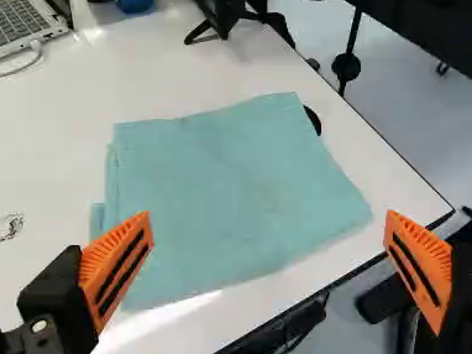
How much distance lies between the white rectangular worktop and the folded green cloth towel, point to point? (Unit: centimeters) Number only.
=> 29.7
To pick up the folded green cloth towel, how wide is it across? (Unit: centimeters) Number only.
=> 25.0
Could you estimate how far the folded green cloth towel is from the camera? (Unit: centimeters) Number only.
=> 31.5
